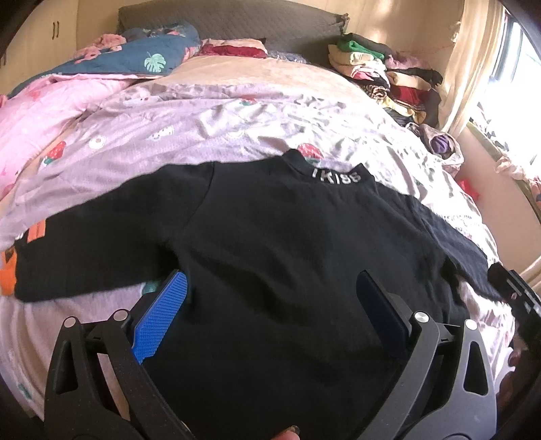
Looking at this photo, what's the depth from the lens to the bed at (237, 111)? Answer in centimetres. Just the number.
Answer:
42.7
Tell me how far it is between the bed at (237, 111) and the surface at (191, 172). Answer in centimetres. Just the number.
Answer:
25.0
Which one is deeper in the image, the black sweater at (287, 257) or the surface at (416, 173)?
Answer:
surface at (416, 173)
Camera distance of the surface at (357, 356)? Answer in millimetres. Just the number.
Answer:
143
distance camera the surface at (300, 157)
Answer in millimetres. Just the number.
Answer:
309
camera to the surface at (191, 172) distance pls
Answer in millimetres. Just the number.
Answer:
254
